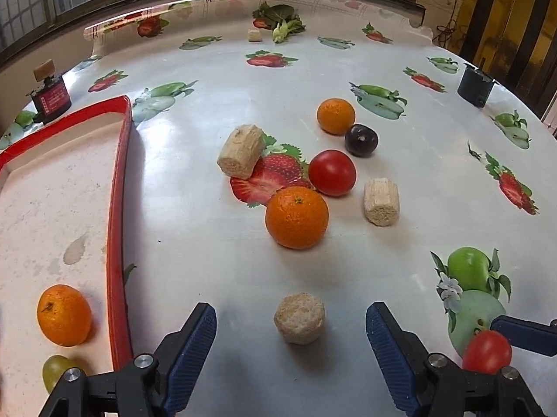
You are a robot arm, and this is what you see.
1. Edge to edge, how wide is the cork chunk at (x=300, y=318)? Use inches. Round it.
1 inch
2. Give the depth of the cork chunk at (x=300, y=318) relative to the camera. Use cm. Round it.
12 centimeters
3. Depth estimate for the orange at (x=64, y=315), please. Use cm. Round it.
10 centimeters
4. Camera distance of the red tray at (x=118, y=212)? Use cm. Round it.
15 centimeters
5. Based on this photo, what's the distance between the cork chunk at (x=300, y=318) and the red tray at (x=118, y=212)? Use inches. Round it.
5 inches
